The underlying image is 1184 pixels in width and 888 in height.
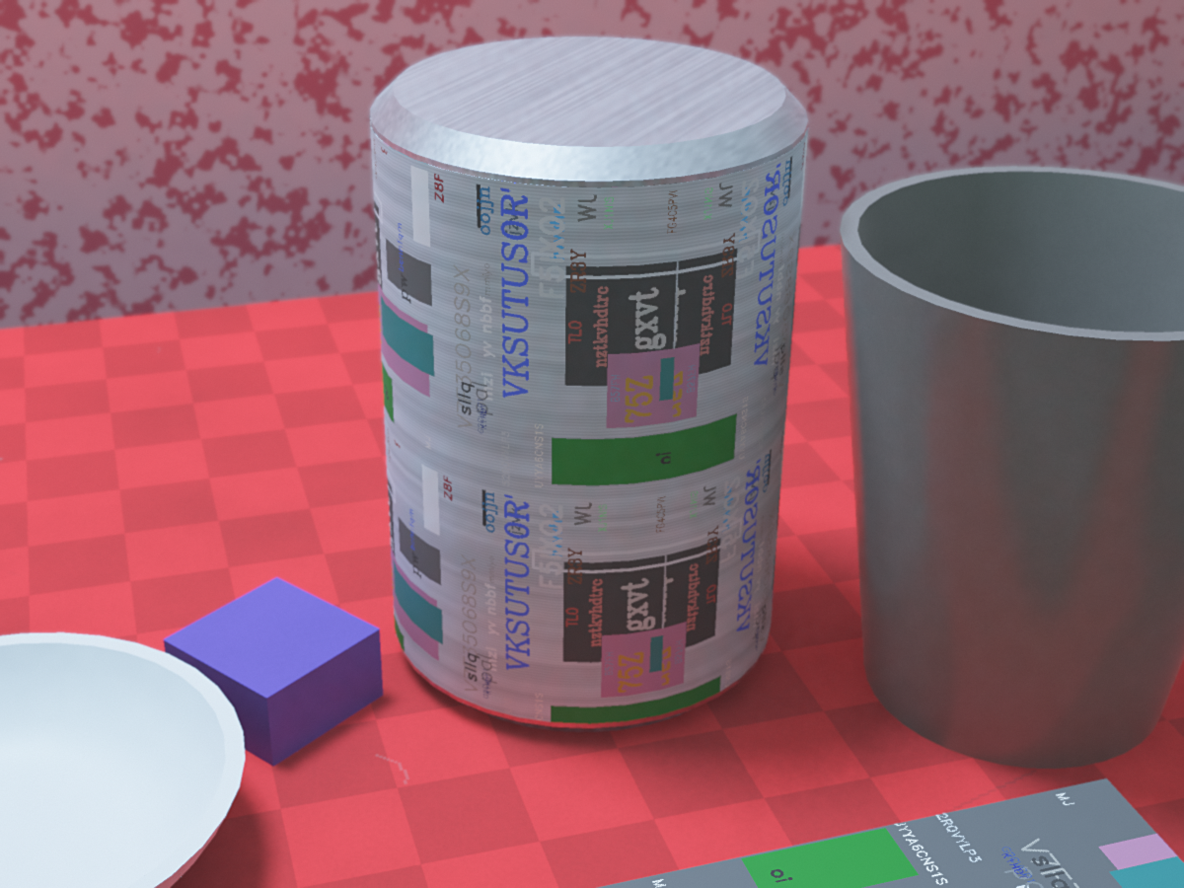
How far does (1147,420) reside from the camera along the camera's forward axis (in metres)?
0.256

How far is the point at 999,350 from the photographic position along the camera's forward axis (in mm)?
256

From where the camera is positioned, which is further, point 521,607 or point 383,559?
point 383,559

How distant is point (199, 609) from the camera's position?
34.1cm

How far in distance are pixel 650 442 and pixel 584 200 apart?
0.044 meters

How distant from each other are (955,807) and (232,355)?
0.239 m

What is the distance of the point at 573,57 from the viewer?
0.987ft

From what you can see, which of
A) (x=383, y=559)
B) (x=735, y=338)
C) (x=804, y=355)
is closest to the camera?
(x=735, y=338)

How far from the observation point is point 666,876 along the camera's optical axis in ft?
0.767

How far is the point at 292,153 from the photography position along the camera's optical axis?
1.796 feet

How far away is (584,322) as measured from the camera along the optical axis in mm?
265

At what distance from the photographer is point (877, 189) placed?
12.02 inches

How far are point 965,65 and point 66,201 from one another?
31.3cm

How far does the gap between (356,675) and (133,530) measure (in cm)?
8.6

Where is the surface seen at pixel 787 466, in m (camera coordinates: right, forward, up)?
(0.046, 0.398, -0.005)

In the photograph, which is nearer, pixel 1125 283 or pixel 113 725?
pixel 113 725

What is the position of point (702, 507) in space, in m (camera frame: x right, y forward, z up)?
(0.019, 0.287, -0.011)
